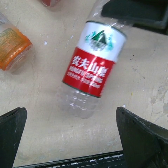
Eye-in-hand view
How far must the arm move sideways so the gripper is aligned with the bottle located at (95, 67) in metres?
0.029 m right

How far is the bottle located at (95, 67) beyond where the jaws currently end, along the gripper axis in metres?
0.066 m

